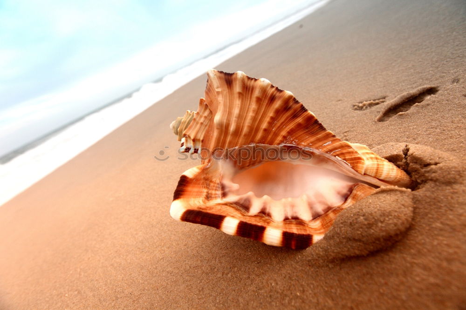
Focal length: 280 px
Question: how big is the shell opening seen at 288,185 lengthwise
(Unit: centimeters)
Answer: 8.6

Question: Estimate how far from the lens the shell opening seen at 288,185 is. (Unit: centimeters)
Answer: 16.1

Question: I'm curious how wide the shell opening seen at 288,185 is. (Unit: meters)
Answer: 0.040

